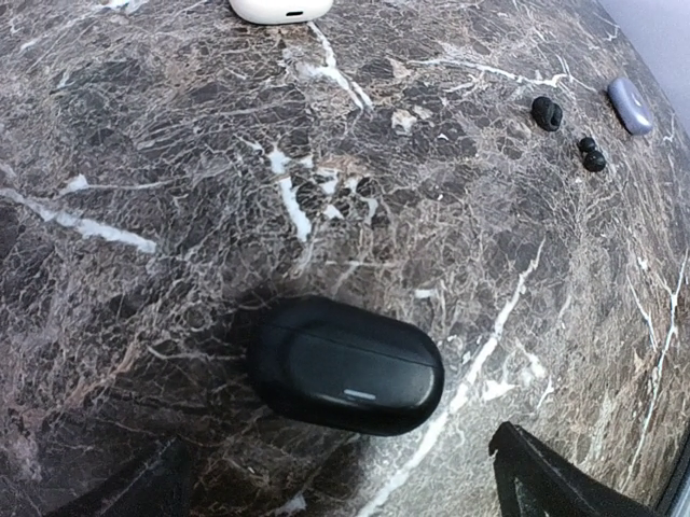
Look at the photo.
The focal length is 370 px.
Measure the width of the black oval case located at (334, 365) from the image. [centimetres] around 3.7 centimetres
Estimate the distance between the camera and the small blue oval case located at (631, 107). [centimetres] around 25.3 centimetres
Depth of the white charging case located at (281, 16) from the viewer (centimetres)? around 14.9 centimetres
